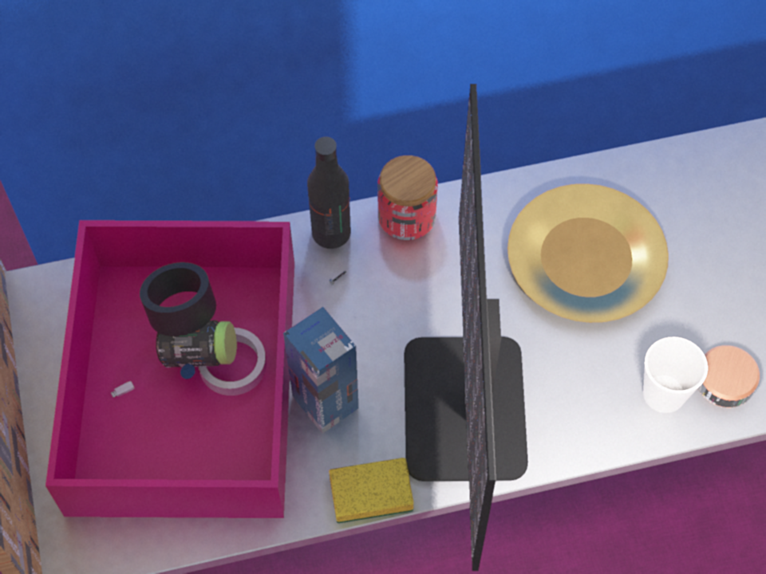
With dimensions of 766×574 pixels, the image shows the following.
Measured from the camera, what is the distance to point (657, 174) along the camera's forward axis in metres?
2.174

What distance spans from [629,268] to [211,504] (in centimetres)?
71.2

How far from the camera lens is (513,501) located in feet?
9.059

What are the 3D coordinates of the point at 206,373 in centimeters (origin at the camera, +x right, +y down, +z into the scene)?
(-25.0, 12.3, 198.3)

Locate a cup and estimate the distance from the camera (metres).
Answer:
(673, 373), 1.995 metres

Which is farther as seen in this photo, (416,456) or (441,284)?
(441,284)

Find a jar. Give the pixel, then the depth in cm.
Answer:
[199, 346], 193.4 cm

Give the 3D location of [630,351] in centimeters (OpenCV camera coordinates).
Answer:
(35.9, 9.3, 202.8)

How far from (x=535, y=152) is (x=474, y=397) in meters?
1.101

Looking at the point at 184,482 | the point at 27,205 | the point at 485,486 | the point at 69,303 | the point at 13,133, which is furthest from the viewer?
the point at 27,205

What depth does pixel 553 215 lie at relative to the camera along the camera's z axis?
212.8 centimetres

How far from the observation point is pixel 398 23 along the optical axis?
227.7 centimetres

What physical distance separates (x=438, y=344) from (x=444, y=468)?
190 millimetres

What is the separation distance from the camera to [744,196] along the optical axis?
2.154 metres

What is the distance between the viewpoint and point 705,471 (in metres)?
2.790

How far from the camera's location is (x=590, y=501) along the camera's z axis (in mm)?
2760

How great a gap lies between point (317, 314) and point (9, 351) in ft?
1.553

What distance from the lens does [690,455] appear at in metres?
1.973

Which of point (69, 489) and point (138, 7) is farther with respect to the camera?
point (138, 7)
